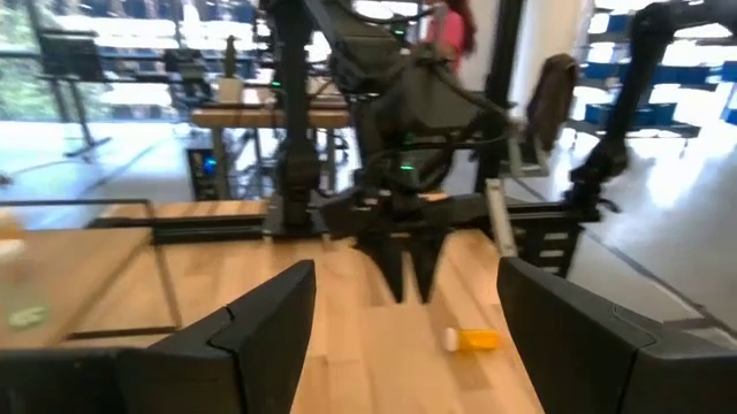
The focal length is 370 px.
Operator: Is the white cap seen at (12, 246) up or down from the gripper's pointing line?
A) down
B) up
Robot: A
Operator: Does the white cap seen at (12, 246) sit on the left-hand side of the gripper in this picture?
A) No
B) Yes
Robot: B
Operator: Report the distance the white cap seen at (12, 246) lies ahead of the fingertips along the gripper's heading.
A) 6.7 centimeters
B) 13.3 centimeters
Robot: B
